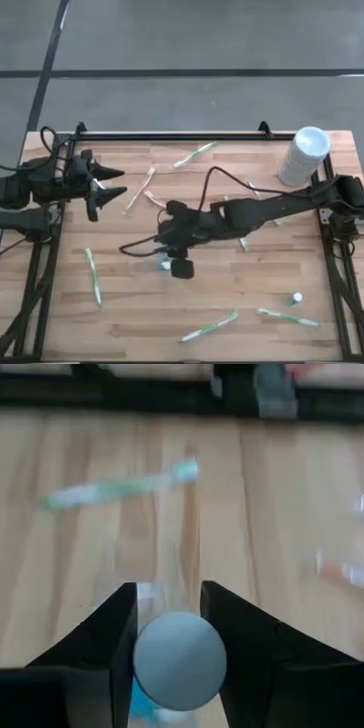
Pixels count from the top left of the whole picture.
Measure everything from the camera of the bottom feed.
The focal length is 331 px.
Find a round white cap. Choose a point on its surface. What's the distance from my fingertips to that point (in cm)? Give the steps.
Where the fingertips would meet: pixel (175, 600), depth ≈ 10.9 cm
Round white cap: pixel (178, 658), depth ≈ 7.7 cm
Ahead = object depth - fingertip depth = 7.7 - 10.9 = -3.2 cm
Right of the fingertips ≈ -0.2 cm
Down from the fingertips ≈ 0.8 cm
Straight-line distance = √(ahead² + right² + down²) = √((-3.2)² + (-0.2)² + 0.8²) = 3.3 cm
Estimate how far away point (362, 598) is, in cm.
31.3
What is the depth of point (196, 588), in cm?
31.9
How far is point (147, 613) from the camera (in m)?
0.306
